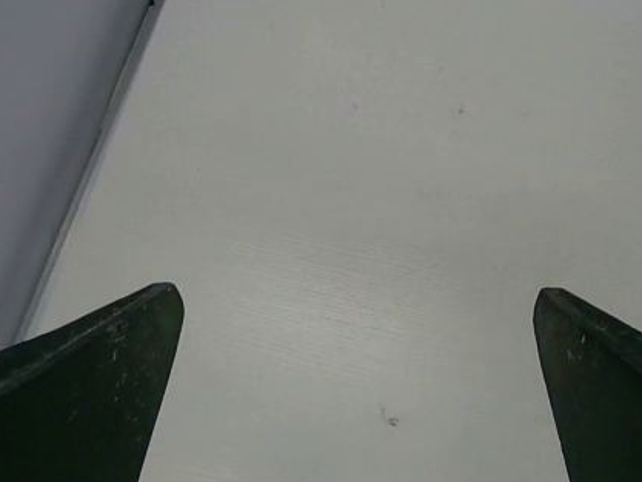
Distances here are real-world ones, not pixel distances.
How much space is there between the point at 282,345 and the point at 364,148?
0.179 m

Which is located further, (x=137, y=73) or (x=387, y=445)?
(x=137, y=73)

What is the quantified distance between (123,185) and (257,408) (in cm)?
21.3

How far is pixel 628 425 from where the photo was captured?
0.091m

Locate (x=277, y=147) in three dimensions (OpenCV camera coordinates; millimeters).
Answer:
(-36, -80, 519)

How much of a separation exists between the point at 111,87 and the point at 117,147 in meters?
0.068

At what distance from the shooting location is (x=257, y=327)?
19.00 inches

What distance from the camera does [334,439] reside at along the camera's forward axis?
461 millimetres

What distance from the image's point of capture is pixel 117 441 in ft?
0.392

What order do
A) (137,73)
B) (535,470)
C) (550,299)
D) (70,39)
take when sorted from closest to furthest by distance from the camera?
(550,299) → (535,470) → (70,39) → (137,73)

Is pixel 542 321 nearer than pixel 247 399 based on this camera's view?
Yes

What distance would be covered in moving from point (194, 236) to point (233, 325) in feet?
0.262

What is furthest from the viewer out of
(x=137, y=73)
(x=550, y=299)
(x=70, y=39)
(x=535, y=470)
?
(x=137, y=73)

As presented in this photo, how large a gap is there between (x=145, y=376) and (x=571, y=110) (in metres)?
0.497

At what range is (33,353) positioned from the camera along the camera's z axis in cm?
10.1

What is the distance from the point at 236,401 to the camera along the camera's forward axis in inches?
18.49

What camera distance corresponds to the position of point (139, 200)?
1.670 feet

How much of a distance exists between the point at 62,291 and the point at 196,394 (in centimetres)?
13.4

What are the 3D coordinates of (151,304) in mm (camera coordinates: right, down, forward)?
(-37, 14, 136)

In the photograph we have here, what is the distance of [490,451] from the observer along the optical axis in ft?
1.499

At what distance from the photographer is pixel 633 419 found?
0.293 ft

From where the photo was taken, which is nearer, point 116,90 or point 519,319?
point 519,319

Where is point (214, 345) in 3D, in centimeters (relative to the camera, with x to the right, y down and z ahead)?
(-8.1, 8.1, 48.0)
